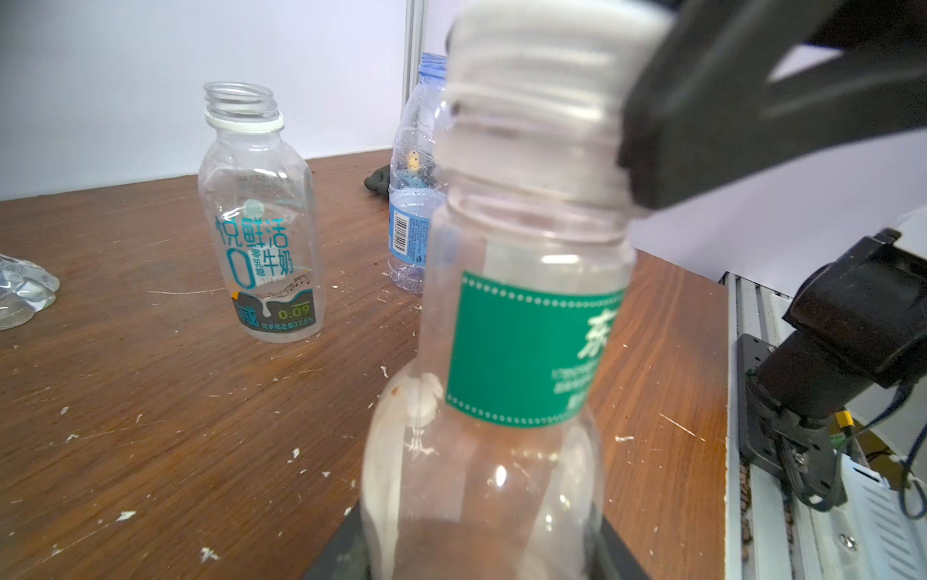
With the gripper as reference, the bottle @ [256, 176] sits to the left.
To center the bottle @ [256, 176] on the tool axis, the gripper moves 13 centimeters left and 7 centimeters up.
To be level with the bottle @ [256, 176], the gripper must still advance 15 centimeters.
